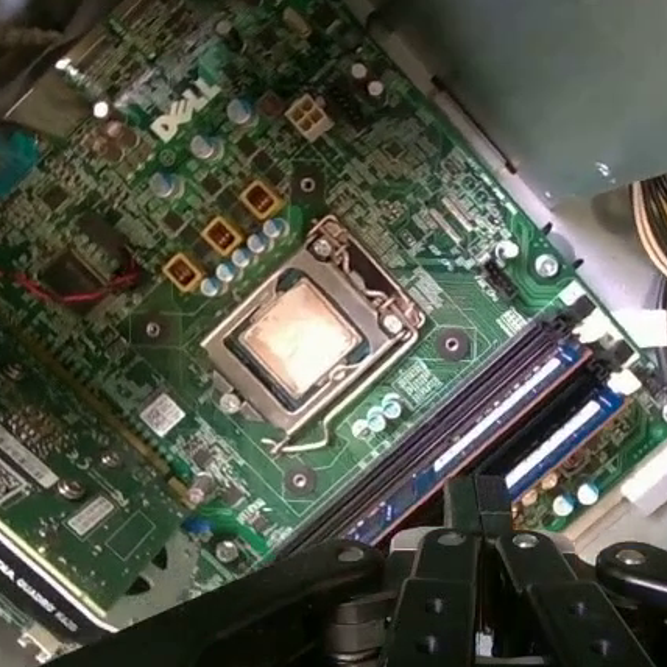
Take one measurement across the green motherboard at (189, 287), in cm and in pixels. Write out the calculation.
Actual size ≈ 15.7 cm
Edge pixels: (60, 139), (356, 478)
Size in the image = √((356 - 60)² + (478 - 139)²) = 450 px
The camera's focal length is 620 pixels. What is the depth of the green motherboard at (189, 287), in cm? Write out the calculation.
Depth = focal length · actual size / size in the image = 620 · 15.7 / 450 = 21.6 cm
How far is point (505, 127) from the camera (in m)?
0.193
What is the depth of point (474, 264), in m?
0.218
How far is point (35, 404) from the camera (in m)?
0.190
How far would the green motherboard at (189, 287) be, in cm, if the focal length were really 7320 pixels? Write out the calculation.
Depth = focal length · actual size / size in the image = 7320 · 15.7 / 450 = 255.4 cm
